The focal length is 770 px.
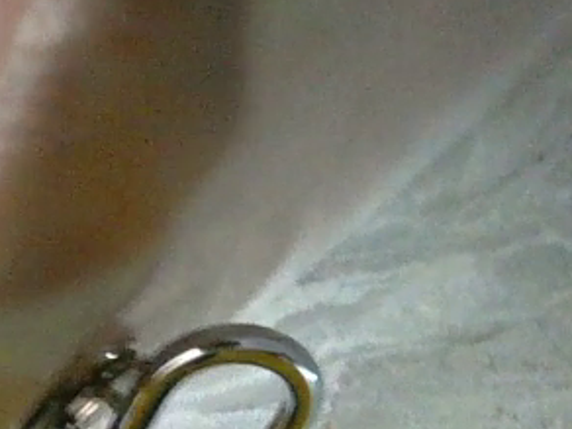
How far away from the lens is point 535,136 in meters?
0.10

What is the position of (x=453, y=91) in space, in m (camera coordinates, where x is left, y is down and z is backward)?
(-0.021, -0.016, -0.105)

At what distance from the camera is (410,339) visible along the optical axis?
0.401 ft

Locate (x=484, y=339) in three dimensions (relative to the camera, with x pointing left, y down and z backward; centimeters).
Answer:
(-2.8, 1.8, -11.5)

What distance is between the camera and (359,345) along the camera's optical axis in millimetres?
128

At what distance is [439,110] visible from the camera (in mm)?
108

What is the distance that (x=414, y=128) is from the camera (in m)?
0.11

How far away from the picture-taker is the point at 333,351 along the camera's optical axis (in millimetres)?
132

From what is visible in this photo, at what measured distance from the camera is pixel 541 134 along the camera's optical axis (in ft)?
0.34

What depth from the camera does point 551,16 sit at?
9.9 centimetres

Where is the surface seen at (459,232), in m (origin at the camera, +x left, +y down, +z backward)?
(-0.024, 0.003, -0.113)

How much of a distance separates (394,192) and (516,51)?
0.087ft

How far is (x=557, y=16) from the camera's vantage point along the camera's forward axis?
0.323 ft
